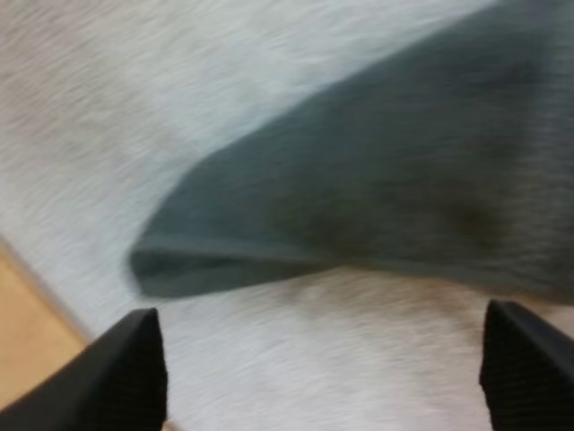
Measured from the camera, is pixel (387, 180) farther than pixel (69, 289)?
no
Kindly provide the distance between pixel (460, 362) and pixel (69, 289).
20.5 centimeters
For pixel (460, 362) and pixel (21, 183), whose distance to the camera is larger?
pixel (21, 183)
